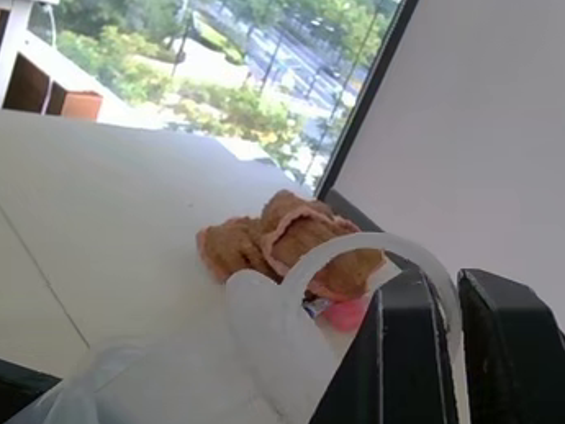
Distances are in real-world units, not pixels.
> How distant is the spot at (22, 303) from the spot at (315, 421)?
407 mm
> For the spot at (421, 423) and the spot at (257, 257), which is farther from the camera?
The spot at (257, 257)
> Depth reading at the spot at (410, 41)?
858 mm
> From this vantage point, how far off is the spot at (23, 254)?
488 mm
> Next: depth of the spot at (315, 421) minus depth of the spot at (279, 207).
-492 mm
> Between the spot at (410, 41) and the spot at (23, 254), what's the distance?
572 mm
